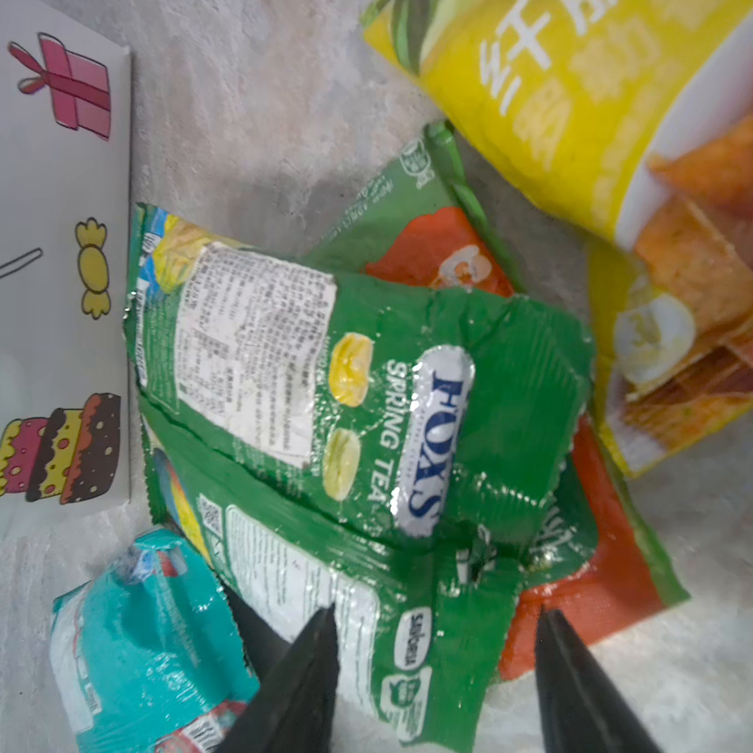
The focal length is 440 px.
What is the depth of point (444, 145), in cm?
12.1
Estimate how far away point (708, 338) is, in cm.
8.0
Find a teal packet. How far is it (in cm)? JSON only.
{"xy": [146, 649], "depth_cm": 16.5}
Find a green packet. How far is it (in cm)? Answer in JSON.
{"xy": [394, 402], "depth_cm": 10.0}
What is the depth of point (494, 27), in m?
0.091
